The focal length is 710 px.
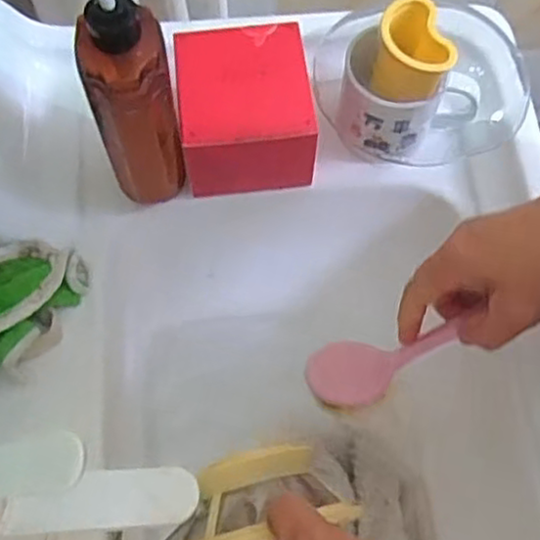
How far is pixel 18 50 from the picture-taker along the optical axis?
57.2 cm

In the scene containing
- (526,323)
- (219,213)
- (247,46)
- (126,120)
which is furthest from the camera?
(219,213)

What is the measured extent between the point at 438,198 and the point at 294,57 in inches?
6.32

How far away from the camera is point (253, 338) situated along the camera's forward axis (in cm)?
63.1

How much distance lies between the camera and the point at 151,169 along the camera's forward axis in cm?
50.7

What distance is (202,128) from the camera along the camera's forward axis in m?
0.498

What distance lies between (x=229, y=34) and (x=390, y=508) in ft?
1.264

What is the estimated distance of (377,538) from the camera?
542 mm

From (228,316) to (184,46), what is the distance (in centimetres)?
23.2

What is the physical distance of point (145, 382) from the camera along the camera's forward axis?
617mm

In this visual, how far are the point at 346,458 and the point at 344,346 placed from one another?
11.7 centimetres

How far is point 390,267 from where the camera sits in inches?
23.83

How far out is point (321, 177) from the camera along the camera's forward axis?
0.581 m

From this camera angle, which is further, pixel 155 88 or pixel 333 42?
pixel 333 42

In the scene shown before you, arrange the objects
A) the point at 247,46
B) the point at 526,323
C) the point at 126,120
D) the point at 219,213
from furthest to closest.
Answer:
the point at 219,213
the point at 247,46
the point at 126,120
the point at 526,323

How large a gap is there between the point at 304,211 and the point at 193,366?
0.549ft

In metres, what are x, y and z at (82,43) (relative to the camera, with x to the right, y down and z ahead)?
(-0.116, -0.140, 0.437)

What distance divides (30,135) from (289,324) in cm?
26.7

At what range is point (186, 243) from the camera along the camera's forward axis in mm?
603

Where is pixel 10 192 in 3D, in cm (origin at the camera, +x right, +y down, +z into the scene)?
(-19.5, -5.9, 53.4)

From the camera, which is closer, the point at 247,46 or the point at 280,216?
the point at 247,46

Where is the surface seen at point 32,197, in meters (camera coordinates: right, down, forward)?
(-0.181, -0.056, 0.545)

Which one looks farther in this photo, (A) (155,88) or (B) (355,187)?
(B) (355,187)
